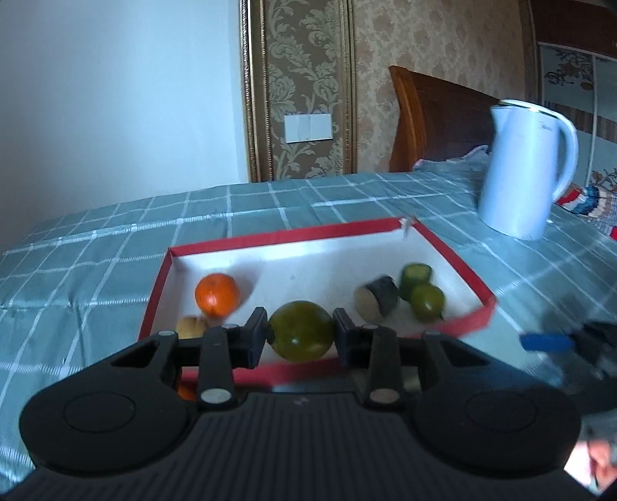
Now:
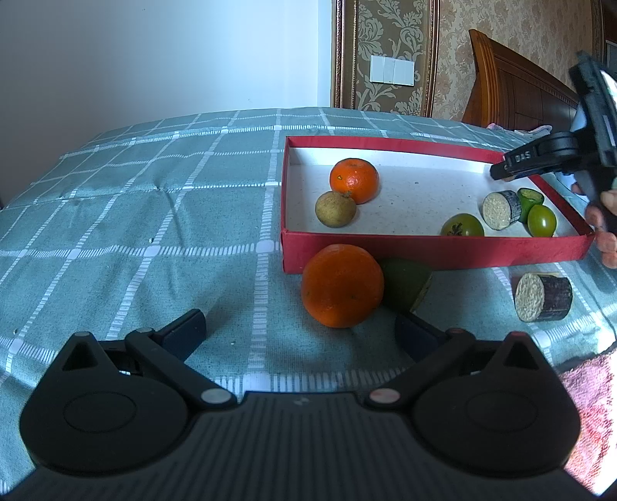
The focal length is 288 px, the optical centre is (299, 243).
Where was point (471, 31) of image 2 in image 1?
[390, 68]
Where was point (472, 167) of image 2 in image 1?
[364, 242]
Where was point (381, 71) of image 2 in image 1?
[296, 130]
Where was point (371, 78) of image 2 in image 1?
[287, 139]
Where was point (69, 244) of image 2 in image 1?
[10, 357]
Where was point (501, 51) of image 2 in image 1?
[425, 82]
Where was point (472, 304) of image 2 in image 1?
hidden
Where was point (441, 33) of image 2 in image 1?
[359, 77]
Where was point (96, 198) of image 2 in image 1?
[27, 311]
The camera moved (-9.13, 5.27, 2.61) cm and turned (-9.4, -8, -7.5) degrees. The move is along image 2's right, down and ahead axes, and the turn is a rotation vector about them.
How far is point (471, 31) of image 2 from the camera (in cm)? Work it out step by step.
Match in image 1: (390, 68)
Lens distortion: too large to triangulate
Estimated depth ≈ 75.6 cm
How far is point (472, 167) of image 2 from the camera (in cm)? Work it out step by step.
Match in image 1: (364, 242)
Lens distortion: too large to triangulate
Estimated depth ≈ 32.1 cm
